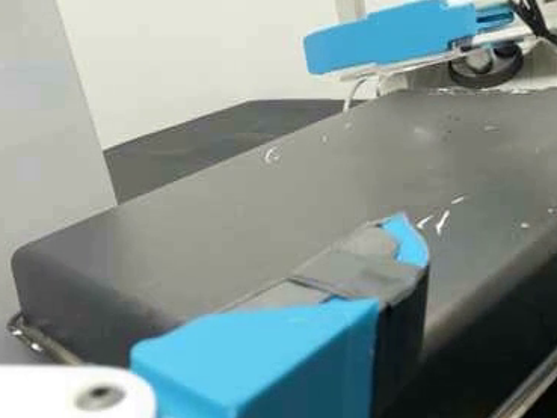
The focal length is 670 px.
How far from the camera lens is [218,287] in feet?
0.934

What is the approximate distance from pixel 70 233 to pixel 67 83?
0.331 feet

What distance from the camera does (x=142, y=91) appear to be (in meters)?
1.215

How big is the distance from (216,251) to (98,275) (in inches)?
2.20

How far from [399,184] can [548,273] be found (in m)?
0.106

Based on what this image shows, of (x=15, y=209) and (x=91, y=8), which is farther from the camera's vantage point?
(x=91, y=8)

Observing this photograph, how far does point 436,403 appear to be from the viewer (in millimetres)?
219

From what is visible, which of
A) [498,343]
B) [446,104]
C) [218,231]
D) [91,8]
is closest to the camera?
[498,343]

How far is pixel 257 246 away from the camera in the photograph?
0.316 m

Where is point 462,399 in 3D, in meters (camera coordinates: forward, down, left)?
(0.227, 0.062, -0.061)

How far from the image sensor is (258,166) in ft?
1.432

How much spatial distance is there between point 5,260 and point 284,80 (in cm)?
91.8

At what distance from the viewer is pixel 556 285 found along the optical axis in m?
0.265

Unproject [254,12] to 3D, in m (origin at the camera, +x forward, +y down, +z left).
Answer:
(1.242, -0.368, 0.045)

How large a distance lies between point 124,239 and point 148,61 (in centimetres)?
91.1

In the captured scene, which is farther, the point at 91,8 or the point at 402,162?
the point at 91,8

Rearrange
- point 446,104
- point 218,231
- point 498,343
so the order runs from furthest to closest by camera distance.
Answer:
point 446,104
point 218,231
point 498,343

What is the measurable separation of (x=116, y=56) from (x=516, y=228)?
3.318ft

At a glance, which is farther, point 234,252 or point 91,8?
point 91,8

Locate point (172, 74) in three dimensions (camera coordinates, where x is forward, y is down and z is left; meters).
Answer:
(1.249, -0.251, 0.197)

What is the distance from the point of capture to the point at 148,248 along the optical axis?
0.340 m

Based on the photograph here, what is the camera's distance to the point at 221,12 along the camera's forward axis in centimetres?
129.6

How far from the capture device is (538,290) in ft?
0.840
